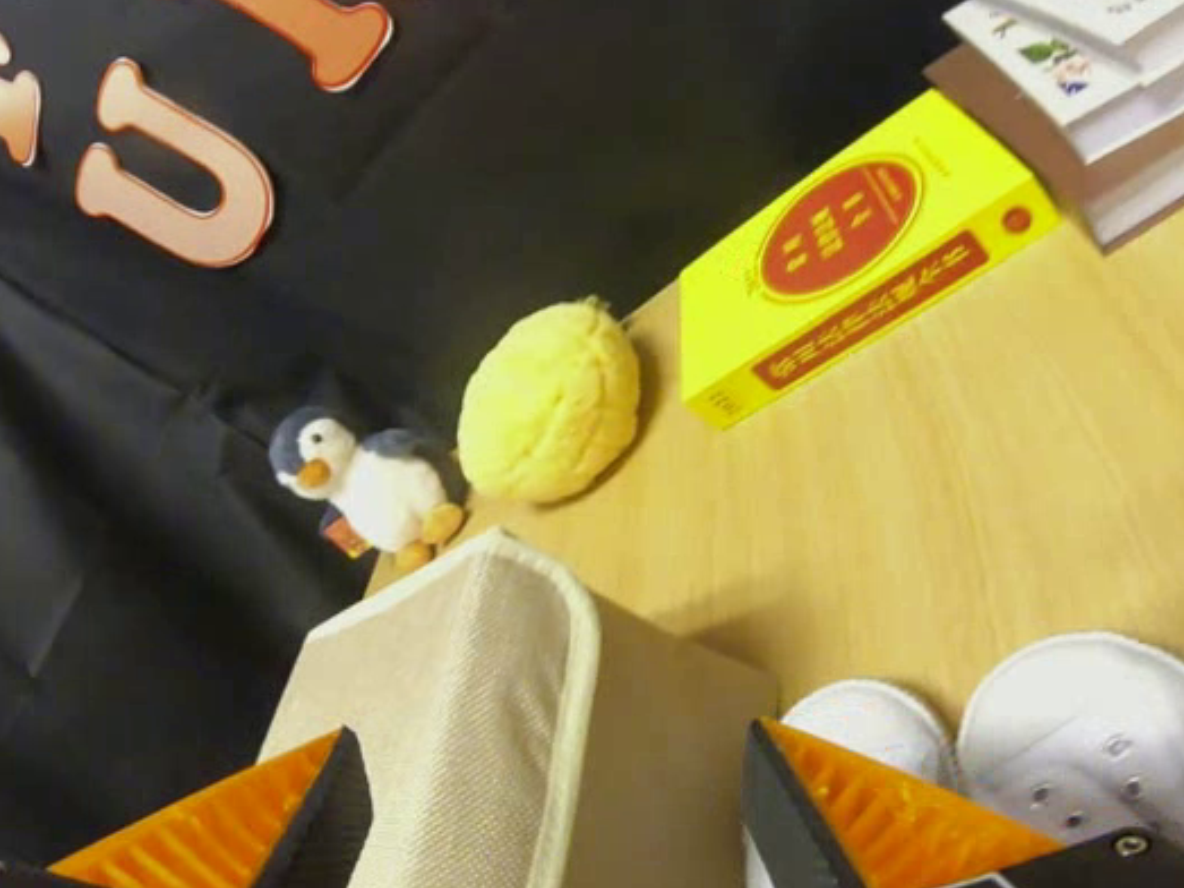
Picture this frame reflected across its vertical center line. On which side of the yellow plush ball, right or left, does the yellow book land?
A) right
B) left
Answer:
B) left
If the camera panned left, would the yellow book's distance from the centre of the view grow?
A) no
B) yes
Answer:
B) yes
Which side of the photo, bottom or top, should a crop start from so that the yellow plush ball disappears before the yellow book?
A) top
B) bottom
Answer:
B) bottom
